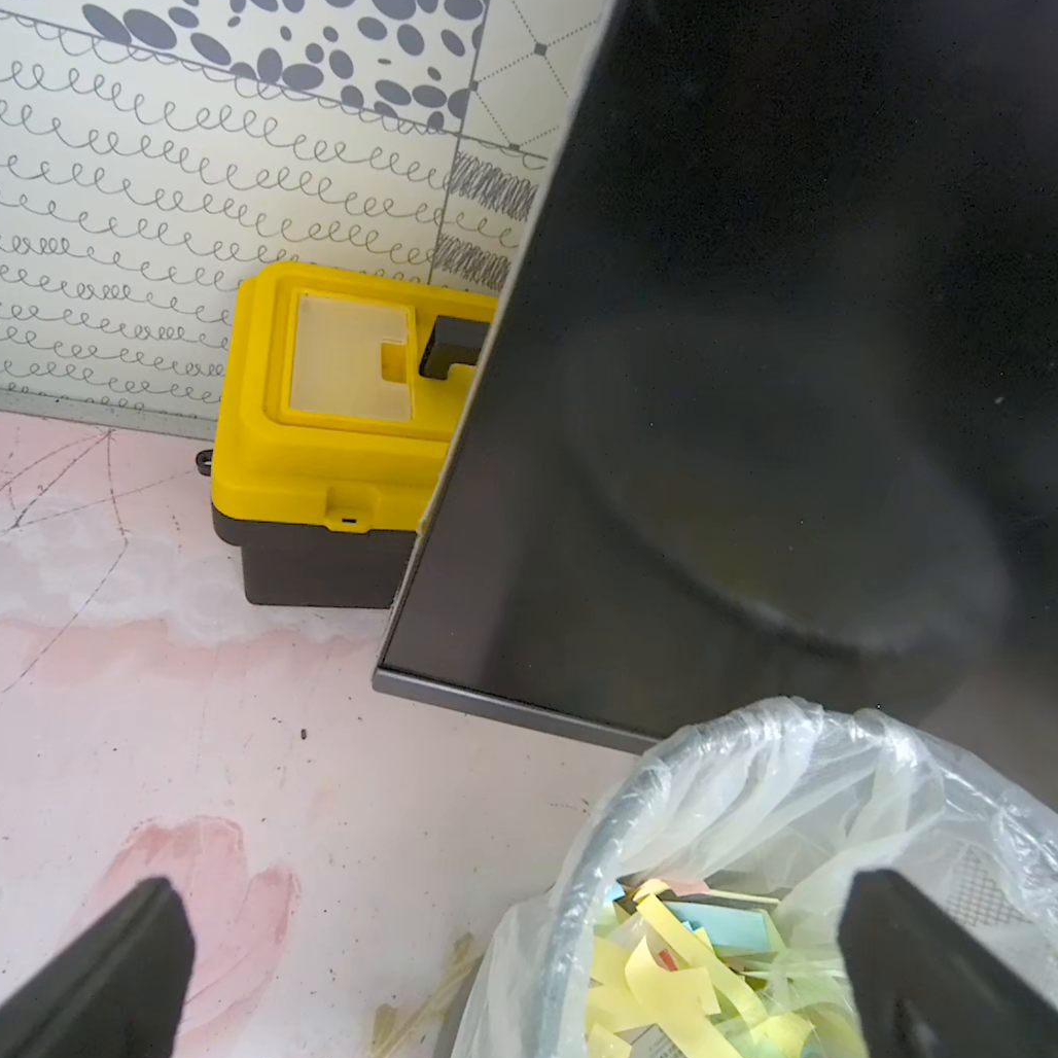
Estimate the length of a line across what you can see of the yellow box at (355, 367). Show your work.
Physical size ≈ 16.1 cm
Edges: (328, 528), (371, 277)
Size in the image = √((371 − 328)² + (528 − 277)²) = 255 px
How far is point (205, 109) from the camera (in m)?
0.42
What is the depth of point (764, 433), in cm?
18.8
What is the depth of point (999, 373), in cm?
16.9
